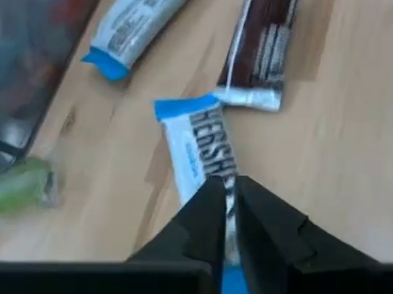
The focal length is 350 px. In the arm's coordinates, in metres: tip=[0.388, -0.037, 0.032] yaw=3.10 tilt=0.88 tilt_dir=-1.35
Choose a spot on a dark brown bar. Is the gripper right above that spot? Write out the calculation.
Dark brown bar: pixel (264, 52)
Where the gripper would land: (250, 218)
Error right in the picture: about 0.014 m
Error up in the picture: about 0.075 m
Picture right, in the arm's axes = (cos(yaw), sin(yaw)) = (cos(3.10), sin(3.10)) = (-0.999, 0.042)
Picture up, in the arm's axes = (-sin(yaw), cos(yaw)) = (-0.042, -0.999)
Move = error right * picture right + error up * picture up = 0.014 * (-0.999, 0.042) + 0.075 * (-0.042, -0.999) = (-0.017, -0.074) m
Goal = tip + move = (0.388, -0.037) + (-0.017, -0.074) = (0.371, -0.111) m
Length of the move = sqrt((-0.017)^2 + (-0.074)^2) = 0.076 m
Lined up (within 0.02 m)? 0.076 >= 0.02, so no
